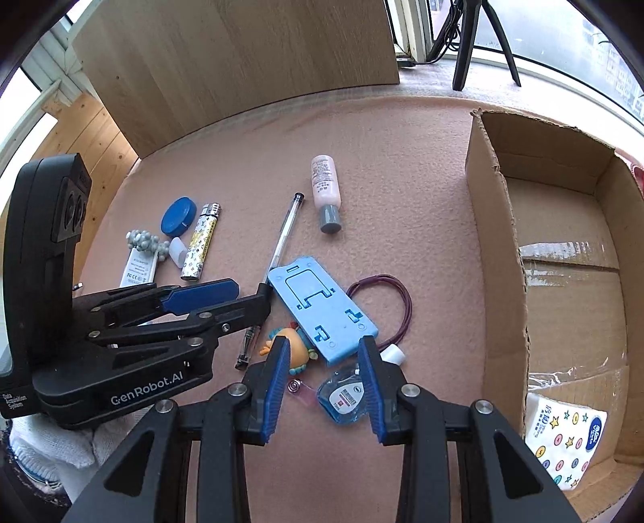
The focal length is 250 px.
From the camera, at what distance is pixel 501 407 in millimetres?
85

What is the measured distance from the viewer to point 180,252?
21.3 centimetres

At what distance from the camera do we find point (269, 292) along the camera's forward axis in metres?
0.18

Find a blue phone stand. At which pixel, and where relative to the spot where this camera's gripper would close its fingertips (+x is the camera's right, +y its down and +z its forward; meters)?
(322, 306), offset (-0.001, -0.020, 0.022)

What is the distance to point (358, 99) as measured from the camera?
0.25 meters

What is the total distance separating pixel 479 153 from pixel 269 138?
0.23m

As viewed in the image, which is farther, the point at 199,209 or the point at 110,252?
the point at 110,252

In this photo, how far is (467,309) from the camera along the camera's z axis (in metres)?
0.14

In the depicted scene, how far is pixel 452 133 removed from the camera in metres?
0.19

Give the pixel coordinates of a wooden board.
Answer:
(242, 60)

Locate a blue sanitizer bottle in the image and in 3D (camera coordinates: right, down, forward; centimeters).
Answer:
(346, 398), at (1.3, 6.6, 12.6)

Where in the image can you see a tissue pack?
(564, 443)

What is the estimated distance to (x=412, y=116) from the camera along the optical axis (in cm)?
21.3

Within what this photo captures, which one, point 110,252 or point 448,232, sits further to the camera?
point 110,252

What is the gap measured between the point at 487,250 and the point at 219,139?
1.184 ft

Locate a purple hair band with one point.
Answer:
[397, 294]

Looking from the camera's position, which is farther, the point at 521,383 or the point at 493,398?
the point at 493,398

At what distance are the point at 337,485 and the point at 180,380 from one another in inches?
4.77

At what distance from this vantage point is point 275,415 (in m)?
0.08

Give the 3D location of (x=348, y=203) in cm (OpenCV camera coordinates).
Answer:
(2.0, -6.1, 19.3)

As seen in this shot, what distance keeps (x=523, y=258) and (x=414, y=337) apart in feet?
0.33

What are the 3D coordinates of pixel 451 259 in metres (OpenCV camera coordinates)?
(0.088, -0.014, 0.154)

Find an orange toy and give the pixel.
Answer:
(296, 348)
